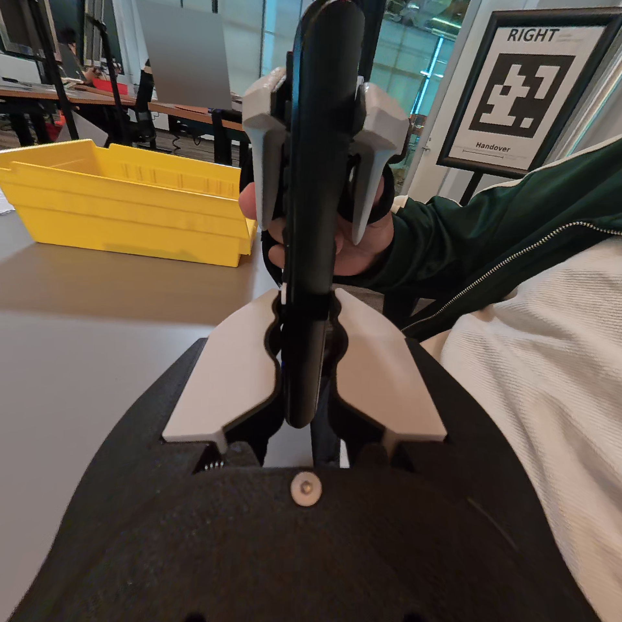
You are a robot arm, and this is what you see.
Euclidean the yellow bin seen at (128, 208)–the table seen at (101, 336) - 6.8 in
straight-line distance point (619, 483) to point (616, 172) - 10.8 in
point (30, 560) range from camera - 5.1 in
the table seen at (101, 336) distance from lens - 9.7 in
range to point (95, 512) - 2.0 in
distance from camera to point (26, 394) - 7.6 in
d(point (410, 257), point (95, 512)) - 14.4 in
